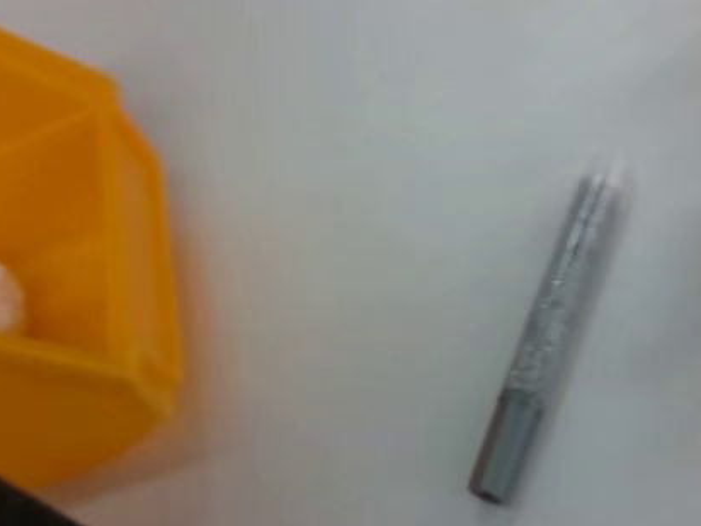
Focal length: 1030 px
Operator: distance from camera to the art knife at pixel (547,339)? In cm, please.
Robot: 31.4
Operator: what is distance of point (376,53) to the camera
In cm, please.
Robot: 42.4
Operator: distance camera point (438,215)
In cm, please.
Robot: 36.8
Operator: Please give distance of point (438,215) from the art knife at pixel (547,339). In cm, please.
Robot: 7.3
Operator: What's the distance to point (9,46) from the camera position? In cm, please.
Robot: 36.4
